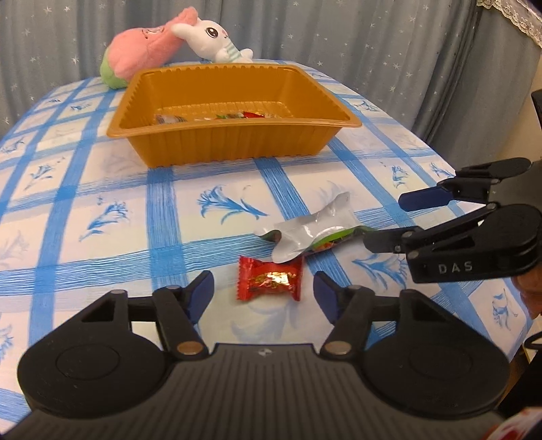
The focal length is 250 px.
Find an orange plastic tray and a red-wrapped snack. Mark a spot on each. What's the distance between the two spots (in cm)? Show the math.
Orange plastic tray: pixel (192, 92), depth ~ 35.5 cm
Red-wrapped snack: pixel (258, 277), depth ~ 16.8 cm
Difference in the image plane ~ 25.9 cm
Depth difference = 35.5 - 16.8 = 18.7 cm
Total distance = sqrt(difference in the image plane**2 + depth difference**2) = sqrt(25.9**2 + 18.7**2) = 31.9 cm
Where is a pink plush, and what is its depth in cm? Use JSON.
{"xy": [136, 49], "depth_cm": 36.7}
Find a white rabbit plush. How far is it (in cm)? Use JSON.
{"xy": [207, 39], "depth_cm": 39.9}
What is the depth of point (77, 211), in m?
0.201
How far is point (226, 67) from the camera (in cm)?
34.6
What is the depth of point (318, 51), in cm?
76.3
